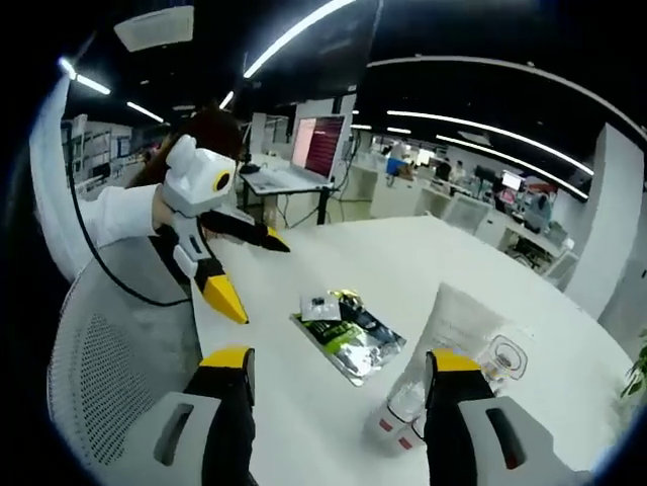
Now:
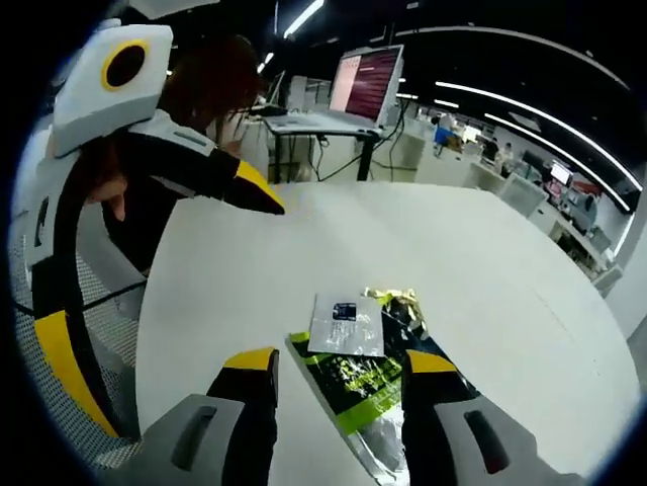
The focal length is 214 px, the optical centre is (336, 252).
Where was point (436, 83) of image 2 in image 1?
[387, 112]
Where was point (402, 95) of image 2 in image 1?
[357, 126]
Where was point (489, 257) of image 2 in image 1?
[416, 267]
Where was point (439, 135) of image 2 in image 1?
[390, 165]
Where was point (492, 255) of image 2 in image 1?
[419, 265]
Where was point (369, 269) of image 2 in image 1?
[329, 281]
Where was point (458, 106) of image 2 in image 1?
[410, 132]
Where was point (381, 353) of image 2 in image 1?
[339, 319]
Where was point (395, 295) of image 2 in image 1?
[345, 293]
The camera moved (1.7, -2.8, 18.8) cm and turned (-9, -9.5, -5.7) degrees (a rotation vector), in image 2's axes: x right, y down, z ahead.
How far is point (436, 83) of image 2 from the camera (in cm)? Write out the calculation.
Match in image 1: (387, 112)
Lens distortion: too large to triangulate
Depth ≈ 341.4 cm
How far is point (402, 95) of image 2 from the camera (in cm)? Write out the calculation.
Match in image 1: (357, 126)
Lens distortion: too large to triangulate
Depth ≈ 386.4 cm
